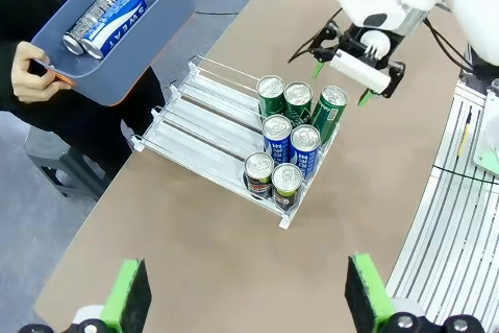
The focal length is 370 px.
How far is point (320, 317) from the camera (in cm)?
62.7
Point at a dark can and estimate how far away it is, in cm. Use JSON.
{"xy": [331, 106], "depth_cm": 65.3}
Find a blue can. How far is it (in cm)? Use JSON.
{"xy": [99, 40], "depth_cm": 58.8}
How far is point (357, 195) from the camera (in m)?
0.72
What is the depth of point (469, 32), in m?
0.39
